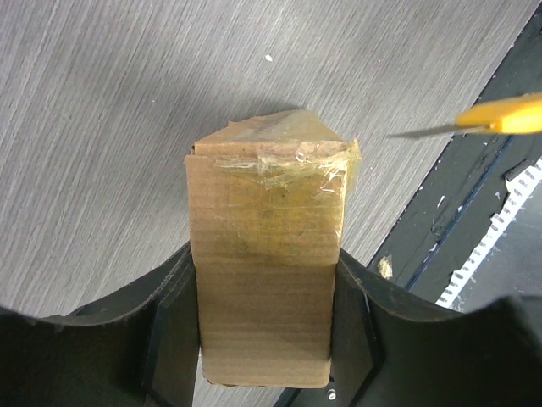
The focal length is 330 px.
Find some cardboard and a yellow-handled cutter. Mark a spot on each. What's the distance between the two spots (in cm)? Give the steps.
Cardboard: at (269, 175), depth ≈ 10.1 cm
Yellow-handled cutter: at (514, 114), depth ≈ 8.3 cm
Difference across the image ≈ 6.3 cm
Depth difference = 10.1 − 8.3 = 1.8 cm
Distance = √(difference across the image² + depth difference²) = √(6.3² + 1.8²) = 6.6 cm
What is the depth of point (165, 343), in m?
0.080
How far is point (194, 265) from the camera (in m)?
0.112
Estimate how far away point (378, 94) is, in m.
0.291
